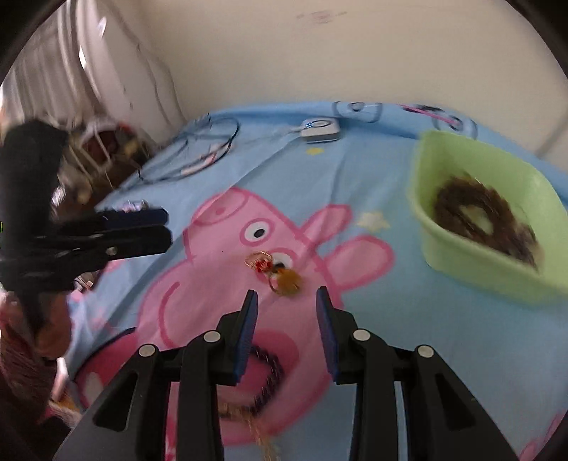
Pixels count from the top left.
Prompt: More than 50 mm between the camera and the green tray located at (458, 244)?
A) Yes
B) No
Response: A)

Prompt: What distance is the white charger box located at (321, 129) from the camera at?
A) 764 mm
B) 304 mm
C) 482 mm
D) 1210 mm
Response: B)

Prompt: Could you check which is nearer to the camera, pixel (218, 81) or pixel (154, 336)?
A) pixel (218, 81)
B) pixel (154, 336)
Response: B)

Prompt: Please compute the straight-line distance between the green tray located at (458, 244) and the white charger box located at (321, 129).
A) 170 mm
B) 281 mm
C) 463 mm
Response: B)

